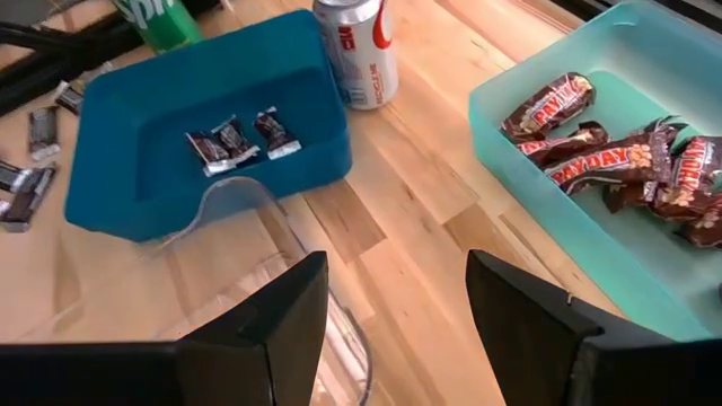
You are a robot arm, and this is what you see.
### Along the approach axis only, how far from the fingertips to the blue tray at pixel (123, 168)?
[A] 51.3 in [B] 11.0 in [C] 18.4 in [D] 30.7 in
[B]

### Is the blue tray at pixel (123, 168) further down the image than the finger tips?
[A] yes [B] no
[B]

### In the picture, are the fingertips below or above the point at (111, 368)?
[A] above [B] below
[A]

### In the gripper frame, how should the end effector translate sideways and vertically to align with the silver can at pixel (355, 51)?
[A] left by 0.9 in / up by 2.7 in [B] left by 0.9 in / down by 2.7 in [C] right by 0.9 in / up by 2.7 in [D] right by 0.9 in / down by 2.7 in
[A]

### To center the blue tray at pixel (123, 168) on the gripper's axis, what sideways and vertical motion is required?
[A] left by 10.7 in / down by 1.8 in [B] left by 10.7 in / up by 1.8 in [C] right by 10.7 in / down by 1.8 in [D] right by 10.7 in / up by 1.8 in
[A]

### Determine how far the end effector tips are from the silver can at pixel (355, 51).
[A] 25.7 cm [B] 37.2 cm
[A]

